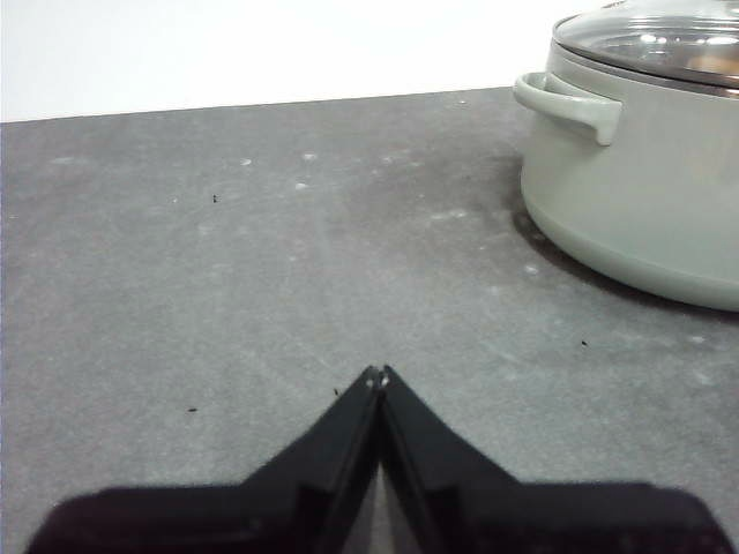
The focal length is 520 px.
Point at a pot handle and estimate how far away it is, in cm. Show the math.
Position in the image: (586, 112)
Endpoints: (515, 83), (617, 126)
Apparent size = sqrt((617 - 515)^2 + (126 - 83)^2) = 111 px
True size ≈ 6.2 cm
Distance = focal length * true size / apparent size = 520 * 6.2 / 111 = 29.0 cm
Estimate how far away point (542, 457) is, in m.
0.24
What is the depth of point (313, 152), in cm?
55.0
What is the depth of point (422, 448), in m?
0.09
